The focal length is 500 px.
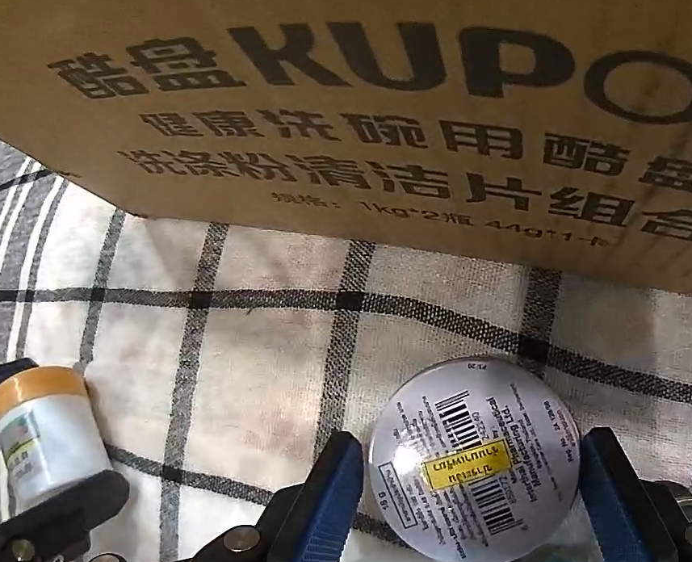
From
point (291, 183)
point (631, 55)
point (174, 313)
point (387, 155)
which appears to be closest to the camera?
point (631, 55)

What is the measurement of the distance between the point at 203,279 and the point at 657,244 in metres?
0.131

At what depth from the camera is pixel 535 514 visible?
3.71 inches

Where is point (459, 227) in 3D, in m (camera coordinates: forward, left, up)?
(0.101, -0.023, 0.011)

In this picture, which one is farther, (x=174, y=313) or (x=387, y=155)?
(x=174, y=313)

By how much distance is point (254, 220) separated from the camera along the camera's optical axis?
0.141m

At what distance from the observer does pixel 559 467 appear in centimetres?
9.5

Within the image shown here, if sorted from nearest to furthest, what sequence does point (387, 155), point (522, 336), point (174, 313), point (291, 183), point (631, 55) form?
point (631, 55), point (387, 155), point (291, 183), point (522, 336), point (174, 313)

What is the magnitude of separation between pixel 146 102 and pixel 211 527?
0.123m

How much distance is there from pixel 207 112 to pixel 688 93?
65mm

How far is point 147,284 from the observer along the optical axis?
0.167m

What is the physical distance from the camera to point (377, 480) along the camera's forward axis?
0.108 meters

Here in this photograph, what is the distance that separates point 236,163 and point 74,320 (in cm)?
12.8

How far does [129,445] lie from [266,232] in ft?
0.286

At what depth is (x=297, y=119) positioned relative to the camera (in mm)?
69

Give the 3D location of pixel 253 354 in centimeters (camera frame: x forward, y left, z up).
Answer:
(14.6, 2.8, -2.1)

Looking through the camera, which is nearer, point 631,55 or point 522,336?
point 631,55

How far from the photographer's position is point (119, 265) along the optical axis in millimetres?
175

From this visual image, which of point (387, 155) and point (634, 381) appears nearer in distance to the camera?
point (387, 155)

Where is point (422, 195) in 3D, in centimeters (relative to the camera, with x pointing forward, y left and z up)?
(8.7, -1.3, 1.5)

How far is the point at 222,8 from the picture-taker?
0.148 ft

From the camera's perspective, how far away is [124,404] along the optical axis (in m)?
0.160
